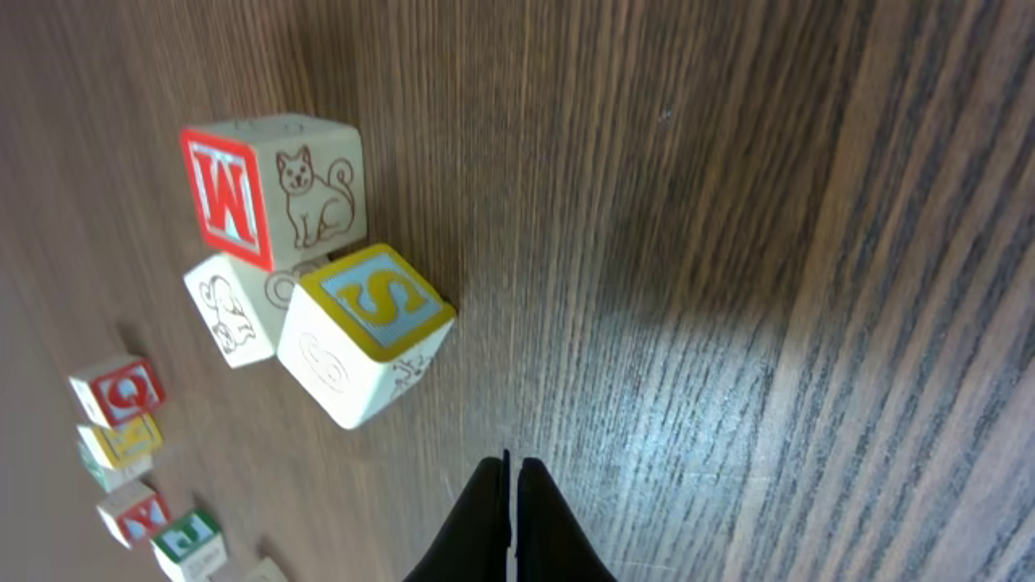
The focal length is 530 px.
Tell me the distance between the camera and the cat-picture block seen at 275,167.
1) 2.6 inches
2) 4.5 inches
2)
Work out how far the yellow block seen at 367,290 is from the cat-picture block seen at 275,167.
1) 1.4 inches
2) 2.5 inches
1)
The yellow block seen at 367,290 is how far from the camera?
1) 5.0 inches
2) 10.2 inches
1)
